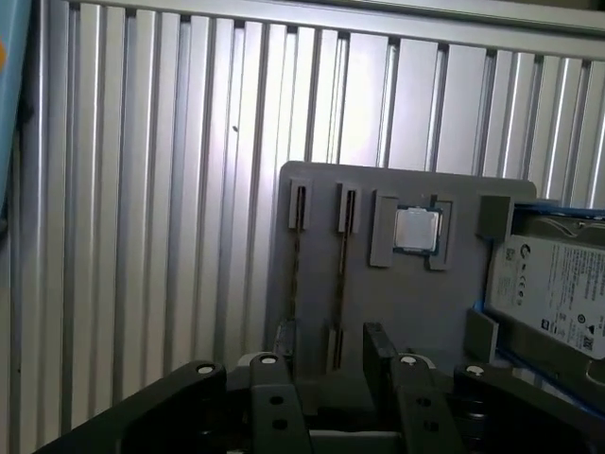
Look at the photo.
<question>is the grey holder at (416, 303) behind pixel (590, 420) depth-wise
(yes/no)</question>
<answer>Yes</answer>
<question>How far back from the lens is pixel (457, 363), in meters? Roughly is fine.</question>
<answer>Maybe 0.31 m.</answer>
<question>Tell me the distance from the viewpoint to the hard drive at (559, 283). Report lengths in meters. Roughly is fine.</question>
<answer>Roughly 0.22 m from the viewpoint.</answer>
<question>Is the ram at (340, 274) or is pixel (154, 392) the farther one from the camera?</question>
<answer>That would be the ram at (340, 274).</answer>
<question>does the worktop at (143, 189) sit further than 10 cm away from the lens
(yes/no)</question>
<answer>Yes</answer>
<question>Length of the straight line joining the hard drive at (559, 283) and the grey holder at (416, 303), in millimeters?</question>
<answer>My estimate is 103 mm.</answer>
